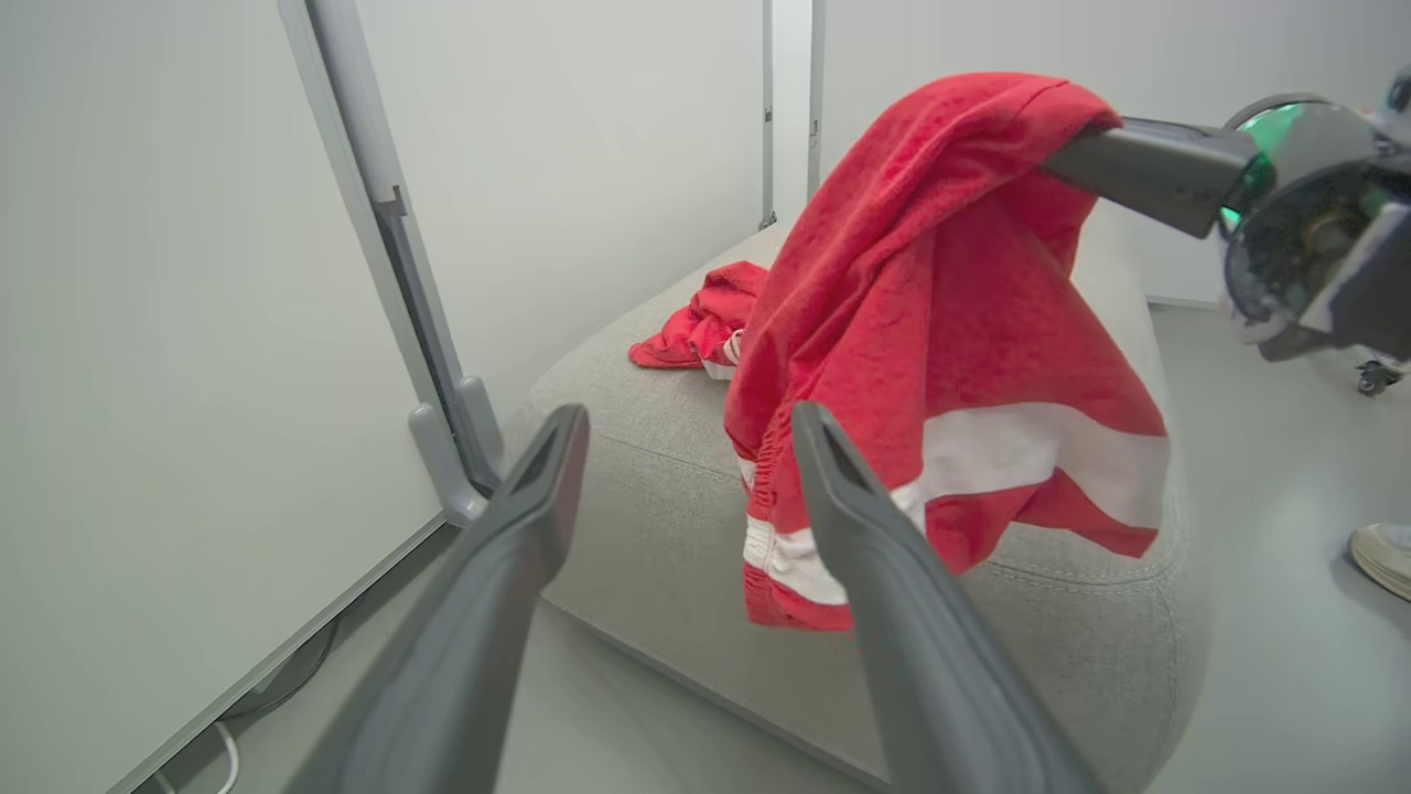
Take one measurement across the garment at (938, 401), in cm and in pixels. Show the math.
True size ≈ 18.7 cm
Opposite edges: (894, 105), (964, 570)
Size in pixels = sqrt((964 - 894)^2 + (570 - 105)^2) = 470 px
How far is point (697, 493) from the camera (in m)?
0.402
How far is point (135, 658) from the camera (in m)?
0.474
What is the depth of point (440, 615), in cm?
6.5
